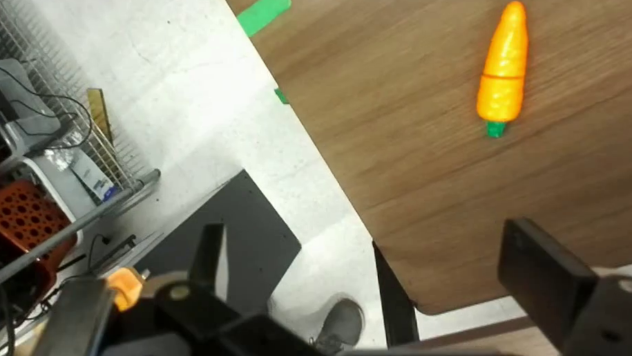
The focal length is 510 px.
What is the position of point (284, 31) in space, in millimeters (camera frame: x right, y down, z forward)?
(-32, -148, 515)

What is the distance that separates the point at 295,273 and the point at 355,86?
1.109 m

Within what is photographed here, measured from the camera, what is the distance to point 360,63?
1.652ft

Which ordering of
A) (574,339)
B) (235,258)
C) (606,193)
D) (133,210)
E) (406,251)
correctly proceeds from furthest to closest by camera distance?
(133,210) → (235,258) → (406,251) → (606,193) → (574,339)

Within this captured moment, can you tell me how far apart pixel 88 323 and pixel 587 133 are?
0.461 m

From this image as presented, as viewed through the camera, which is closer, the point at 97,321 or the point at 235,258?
the point at 97,321

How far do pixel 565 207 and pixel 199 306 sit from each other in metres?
0.456

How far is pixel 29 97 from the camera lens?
137.8 centimetres

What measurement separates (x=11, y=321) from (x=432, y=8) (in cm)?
106.4

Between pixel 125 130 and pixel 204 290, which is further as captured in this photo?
pixel 125 130

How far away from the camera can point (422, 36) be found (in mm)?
476

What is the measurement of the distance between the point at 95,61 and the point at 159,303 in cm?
156.7

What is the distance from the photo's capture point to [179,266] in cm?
107.9

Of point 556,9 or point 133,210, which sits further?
point 133,210

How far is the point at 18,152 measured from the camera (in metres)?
1.285

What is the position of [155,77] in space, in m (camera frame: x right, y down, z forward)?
(-0.467, -0.292, 1.445)

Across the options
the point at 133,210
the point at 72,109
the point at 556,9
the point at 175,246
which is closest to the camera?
the point at 556,9

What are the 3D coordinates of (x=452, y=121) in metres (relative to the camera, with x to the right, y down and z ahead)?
(0.129, -0.054, 0.496)

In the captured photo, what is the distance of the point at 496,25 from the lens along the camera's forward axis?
45.3 centimetres

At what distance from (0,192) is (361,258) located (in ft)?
3.286

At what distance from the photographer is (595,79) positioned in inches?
17.43

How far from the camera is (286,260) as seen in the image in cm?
139.4

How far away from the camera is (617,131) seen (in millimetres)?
450
